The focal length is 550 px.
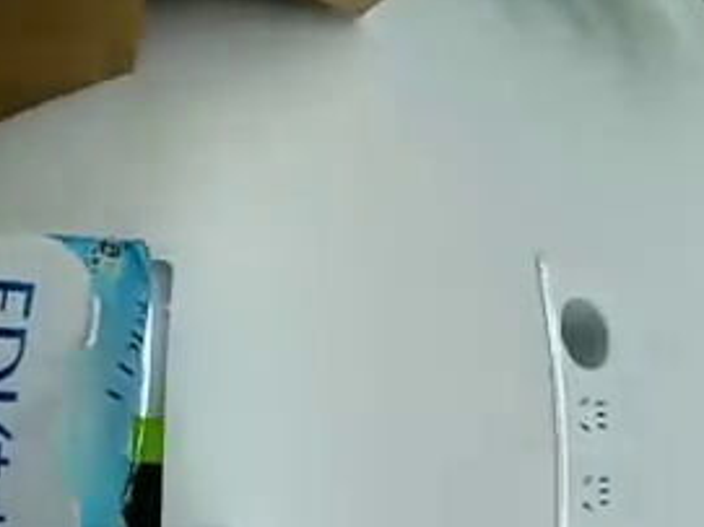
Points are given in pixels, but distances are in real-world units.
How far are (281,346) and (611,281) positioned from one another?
22.2cm

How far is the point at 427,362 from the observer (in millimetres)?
247

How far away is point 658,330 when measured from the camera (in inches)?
13.08

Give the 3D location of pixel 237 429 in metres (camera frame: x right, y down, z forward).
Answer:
(-0.044, 0.064, 0.203)

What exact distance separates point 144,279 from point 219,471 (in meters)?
0.08

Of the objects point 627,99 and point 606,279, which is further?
point 627,99

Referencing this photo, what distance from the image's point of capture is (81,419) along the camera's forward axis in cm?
12.9

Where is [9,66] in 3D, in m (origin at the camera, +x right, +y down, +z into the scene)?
(-0.130, -0.092, 0.186)

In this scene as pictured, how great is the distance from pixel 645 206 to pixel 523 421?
0.22 meters

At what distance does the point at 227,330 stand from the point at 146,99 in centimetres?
12.0

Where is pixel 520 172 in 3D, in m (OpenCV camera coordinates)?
(0.102, -0.058, 0.320)

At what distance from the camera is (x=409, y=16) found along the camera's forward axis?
0.34 meters

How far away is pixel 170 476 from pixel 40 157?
0.15 metres

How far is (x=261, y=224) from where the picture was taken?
0.784 ft

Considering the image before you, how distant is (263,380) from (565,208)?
8.66 inches

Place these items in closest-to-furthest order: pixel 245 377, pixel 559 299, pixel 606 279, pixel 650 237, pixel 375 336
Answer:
pixel 245 377
pixel 375 336
pixel 559 299
pixel 606 279
pixel 650 237

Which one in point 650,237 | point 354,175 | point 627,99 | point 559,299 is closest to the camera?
point 354,175

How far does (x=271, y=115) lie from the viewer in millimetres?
264

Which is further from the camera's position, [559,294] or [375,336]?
[559,294]

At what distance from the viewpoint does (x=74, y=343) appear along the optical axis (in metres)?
0.13

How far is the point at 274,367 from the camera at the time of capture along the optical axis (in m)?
0.22

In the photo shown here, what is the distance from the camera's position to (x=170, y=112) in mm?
244
